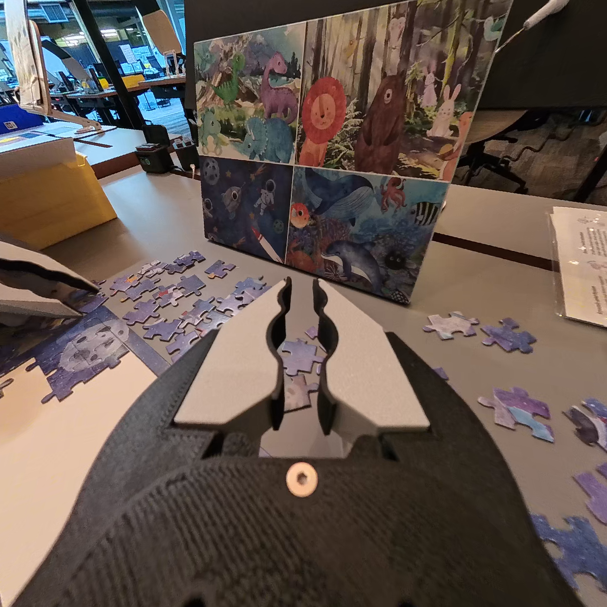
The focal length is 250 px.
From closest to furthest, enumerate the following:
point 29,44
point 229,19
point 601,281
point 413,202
point 413,202, point 601,281, point 229,19, point 29,44

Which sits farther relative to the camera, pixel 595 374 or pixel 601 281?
pixel 601 281

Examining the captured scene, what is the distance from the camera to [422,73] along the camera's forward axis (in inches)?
7.42

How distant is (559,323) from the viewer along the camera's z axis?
221 millimetres

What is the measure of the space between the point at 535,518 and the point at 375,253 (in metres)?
0.209

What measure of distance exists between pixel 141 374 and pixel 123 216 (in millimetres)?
389

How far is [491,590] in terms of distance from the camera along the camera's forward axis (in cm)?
3.8

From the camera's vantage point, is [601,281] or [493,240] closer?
[601,281]

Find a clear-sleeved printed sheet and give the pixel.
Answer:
[581, 262]

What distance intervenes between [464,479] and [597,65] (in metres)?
0.268

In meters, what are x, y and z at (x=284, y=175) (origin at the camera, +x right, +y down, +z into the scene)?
(-0.021, -0.140, 0.278)

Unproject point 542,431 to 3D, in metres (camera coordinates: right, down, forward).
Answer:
(0.156, 0.083, 0.166)

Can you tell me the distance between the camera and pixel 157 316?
0.281 m

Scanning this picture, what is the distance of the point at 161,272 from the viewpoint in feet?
1.111

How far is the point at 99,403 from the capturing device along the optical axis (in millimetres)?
215

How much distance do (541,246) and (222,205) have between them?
1.282 feet

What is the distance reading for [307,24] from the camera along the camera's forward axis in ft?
0.720

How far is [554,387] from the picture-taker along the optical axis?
0.185 meters
